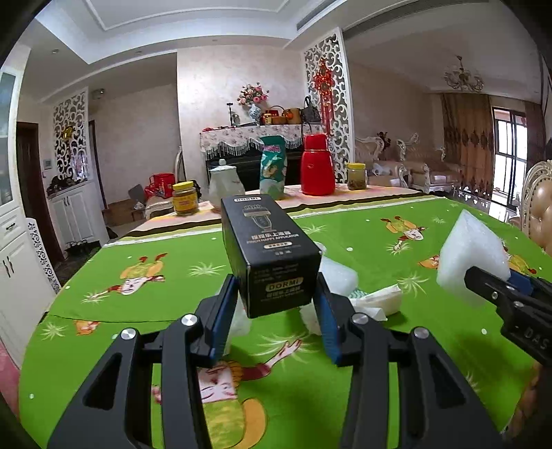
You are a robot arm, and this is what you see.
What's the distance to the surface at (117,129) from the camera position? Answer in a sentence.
The scene depth at the surface at (117,129) is 2760 mm.
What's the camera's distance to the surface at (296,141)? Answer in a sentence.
The distance between the lens and the surface at (296,141) is 2520 mm.
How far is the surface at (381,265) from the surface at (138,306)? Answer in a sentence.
The real-world distance between the surface at (381,265) and the surface at (138,306) is approximately 412 mm.
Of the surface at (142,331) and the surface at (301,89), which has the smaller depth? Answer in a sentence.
Between the surface at (142,331) and the surface at (301,89), the one more in the foreground is the surface at (142,331).
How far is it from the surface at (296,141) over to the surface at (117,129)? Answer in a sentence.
Measured point to point, the surface at (296,141) and the surface at (117,129) are 3205 mm apart.
